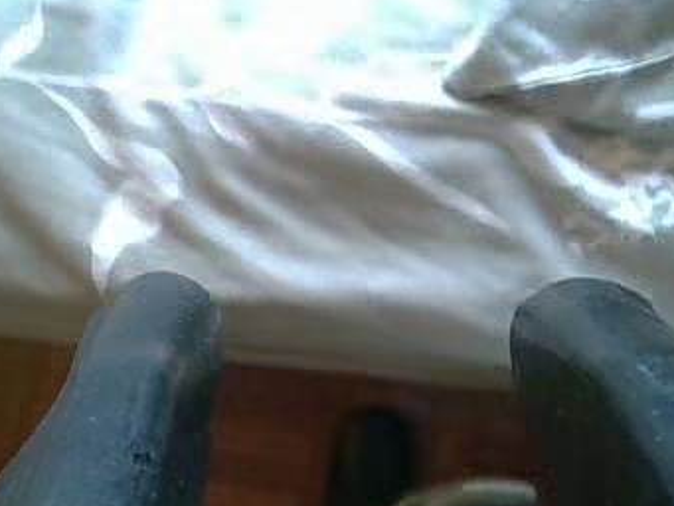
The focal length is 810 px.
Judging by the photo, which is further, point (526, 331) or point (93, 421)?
point (526, 331)

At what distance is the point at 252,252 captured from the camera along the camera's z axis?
0.241 m

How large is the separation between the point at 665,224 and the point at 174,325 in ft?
0.634

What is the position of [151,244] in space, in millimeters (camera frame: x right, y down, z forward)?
(-57, -3, 241)

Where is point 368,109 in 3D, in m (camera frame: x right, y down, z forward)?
(0.009, -0.041, 0.232)

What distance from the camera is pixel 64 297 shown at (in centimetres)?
24.9

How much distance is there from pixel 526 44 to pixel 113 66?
0.120 metres

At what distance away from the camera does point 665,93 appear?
0.231 meters

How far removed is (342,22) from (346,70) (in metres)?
0.014

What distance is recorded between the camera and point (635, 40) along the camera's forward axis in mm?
228

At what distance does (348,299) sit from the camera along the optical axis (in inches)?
9.72

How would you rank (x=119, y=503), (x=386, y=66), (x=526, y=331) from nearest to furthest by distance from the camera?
(x=119, y=503) → (x=526, y=331) → (x=386, y=66)

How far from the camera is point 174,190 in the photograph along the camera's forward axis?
0.773 ft

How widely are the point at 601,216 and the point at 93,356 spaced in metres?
0.192

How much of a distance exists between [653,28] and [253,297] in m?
0.139

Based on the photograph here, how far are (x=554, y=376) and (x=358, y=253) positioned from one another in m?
0.152

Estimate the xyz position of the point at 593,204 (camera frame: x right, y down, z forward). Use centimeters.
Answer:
(7.5, -1.4, 23.7)

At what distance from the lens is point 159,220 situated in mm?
238

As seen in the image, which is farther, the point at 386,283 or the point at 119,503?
the point at 386,283

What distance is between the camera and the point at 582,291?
3.77 inches

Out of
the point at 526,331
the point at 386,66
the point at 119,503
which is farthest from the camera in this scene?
the point at 386,66

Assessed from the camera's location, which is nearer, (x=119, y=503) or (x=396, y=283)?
(x=119, y=503)

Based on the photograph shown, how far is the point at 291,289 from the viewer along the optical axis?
0.805ft
